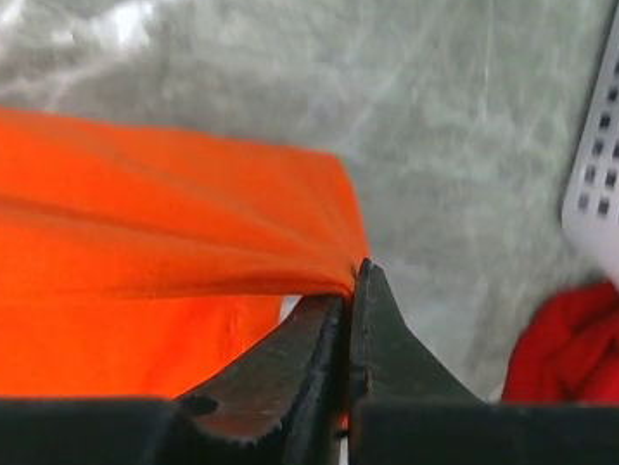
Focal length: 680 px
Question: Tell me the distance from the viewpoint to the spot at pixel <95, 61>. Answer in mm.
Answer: Approx. 195 millimetres.

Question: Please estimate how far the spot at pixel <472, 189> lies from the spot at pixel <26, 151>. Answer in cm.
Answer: Approx. 15.6 centimetres.

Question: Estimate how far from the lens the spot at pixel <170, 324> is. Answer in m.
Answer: Approx. 0.184 metres.

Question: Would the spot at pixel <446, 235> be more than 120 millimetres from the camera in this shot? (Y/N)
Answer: Y.

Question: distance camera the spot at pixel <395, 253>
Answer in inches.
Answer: Approx. 9.7 inches.

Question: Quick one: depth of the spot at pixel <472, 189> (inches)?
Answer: Approx. 10.0 inches.

